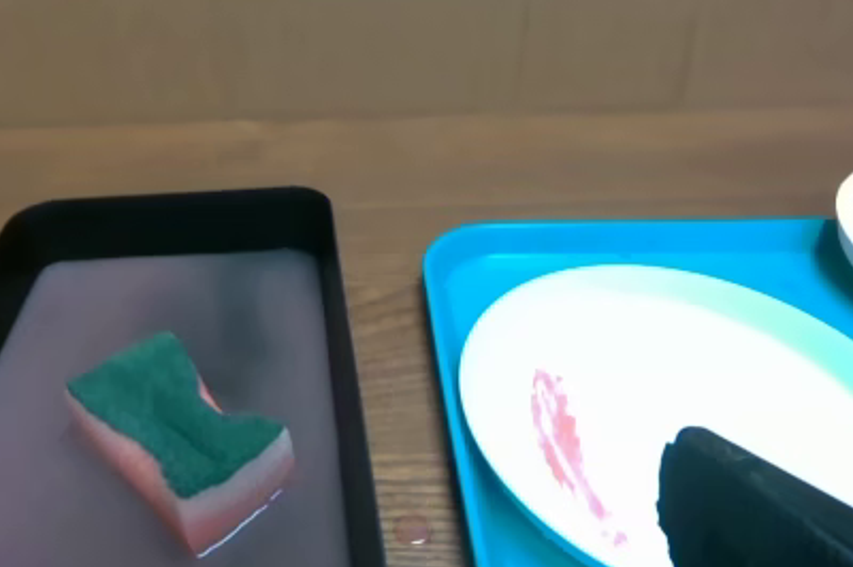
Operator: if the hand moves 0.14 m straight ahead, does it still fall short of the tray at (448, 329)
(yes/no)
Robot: Yes
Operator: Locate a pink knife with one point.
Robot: I don't see any pink knife in this image.
